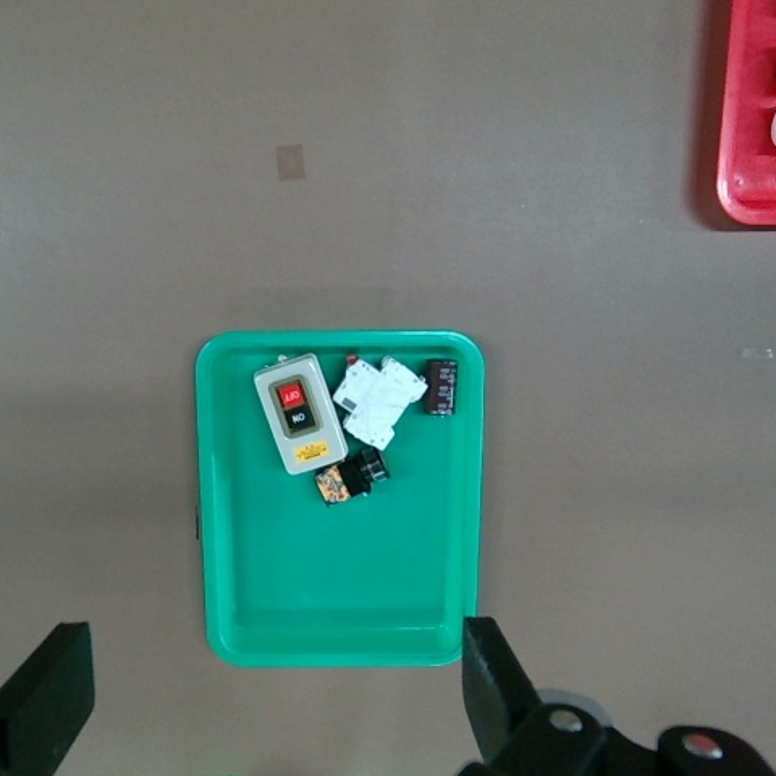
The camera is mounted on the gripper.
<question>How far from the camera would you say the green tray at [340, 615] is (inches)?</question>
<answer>~25.1 in</answer>
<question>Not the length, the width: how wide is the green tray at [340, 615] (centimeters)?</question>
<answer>~26.6 cm</answer>
